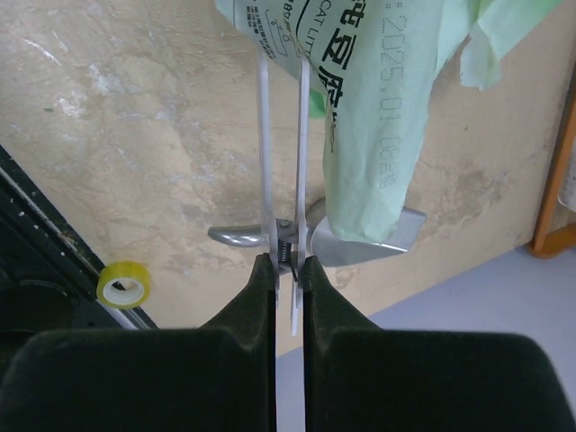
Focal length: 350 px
Depth reading at the surface at (152, 147)? Tell me briefly.
About 0.285 m.
which is nearer, the surface at (78, 79) or the surface at (532, 247)
Tell me briefly.
The surface at (78, 79) is closest.
Work out how far the surface at (119, 166) is from the camera's viewpoint. Tell me briefly.
0.286 m.
What's the distance between the surface at (152, 147) and the surface at (342, 143)? Tell me briefly.
About 0.203 m, straight-line.
How far does the camera sit from the surface at (97, 26)? Tell me briefly.
Close to 0.230 m.
Distance of the surface at (342, 143) from the lens? Tell me briefly.
About 0.136 m from the camera.
